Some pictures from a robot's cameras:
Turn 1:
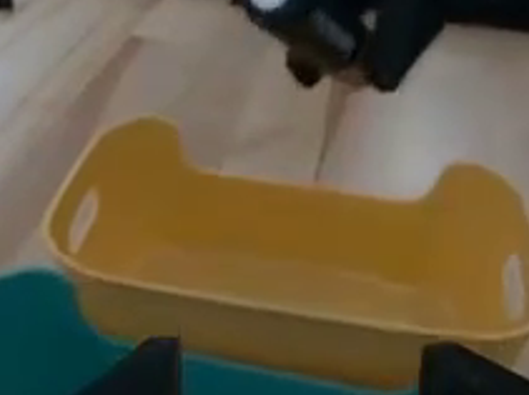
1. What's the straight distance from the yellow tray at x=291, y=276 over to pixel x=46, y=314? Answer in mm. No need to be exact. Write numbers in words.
one hundred twenty-one millimetres
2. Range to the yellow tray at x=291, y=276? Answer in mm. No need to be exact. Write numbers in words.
three hundred twenty-seven millimetres
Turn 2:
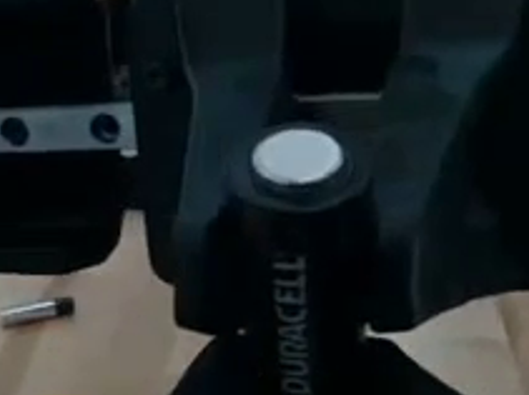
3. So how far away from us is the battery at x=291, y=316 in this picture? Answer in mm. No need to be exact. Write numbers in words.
eighty-seven millimetres
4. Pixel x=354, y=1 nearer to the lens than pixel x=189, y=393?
no
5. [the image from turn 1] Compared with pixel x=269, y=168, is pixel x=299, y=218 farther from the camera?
no
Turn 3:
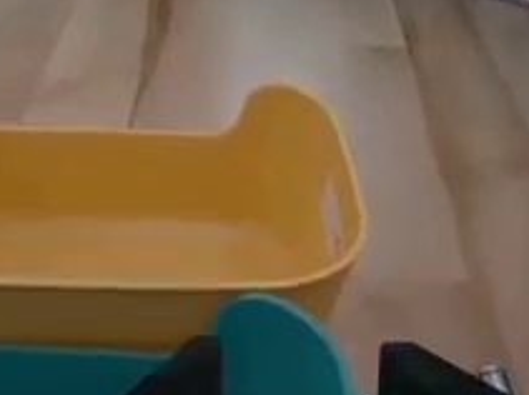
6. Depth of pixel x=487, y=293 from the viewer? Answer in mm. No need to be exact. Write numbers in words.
two hundred eighty-eight millimetres
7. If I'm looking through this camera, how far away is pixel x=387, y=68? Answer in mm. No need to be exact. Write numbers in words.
four hundred twenty-four millimetres
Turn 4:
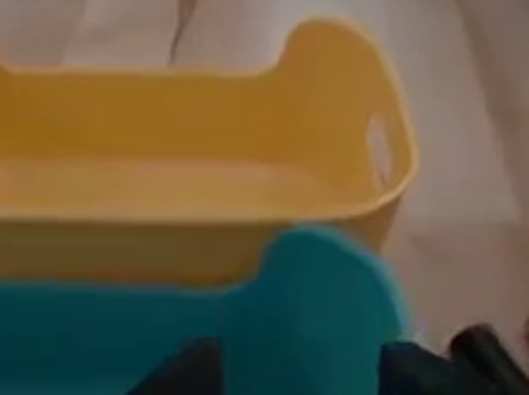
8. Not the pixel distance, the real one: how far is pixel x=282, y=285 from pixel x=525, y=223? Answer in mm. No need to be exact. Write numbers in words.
one hundred twenty-eight millimetres
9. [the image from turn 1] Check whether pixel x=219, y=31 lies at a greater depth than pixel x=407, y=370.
yes
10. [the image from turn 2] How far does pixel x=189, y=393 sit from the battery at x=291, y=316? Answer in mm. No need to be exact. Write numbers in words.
fourteen millimetres
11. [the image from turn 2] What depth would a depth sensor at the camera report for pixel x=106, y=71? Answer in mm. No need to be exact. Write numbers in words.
one hundred sixty-three millimetres
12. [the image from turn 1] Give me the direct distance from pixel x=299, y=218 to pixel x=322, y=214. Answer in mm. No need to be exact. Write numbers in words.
nine millimetres
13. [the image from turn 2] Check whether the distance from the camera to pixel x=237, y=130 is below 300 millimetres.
yes
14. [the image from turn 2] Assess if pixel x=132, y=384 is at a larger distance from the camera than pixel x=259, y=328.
yes
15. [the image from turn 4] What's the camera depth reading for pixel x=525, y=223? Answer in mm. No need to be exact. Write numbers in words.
two hundred eighty-four millimetres
